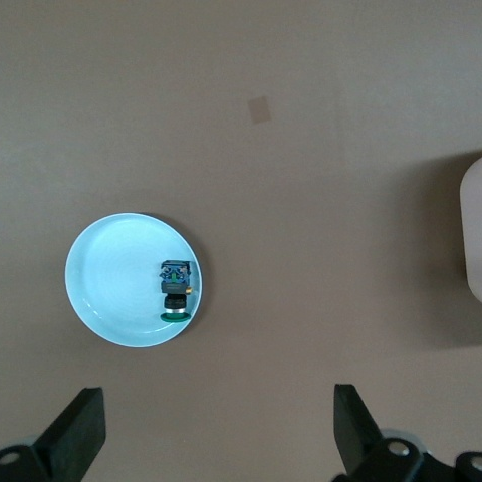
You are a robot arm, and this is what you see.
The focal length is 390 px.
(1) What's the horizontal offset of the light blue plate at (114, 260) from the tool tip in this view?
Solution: left 16.8 cm
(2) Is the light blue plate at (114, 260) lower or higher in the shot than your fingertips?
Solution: higher
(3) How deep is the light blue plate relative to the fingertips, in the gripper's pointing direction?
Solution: approx. 36.3 cm
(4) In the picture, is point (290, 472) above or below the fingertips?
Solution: below
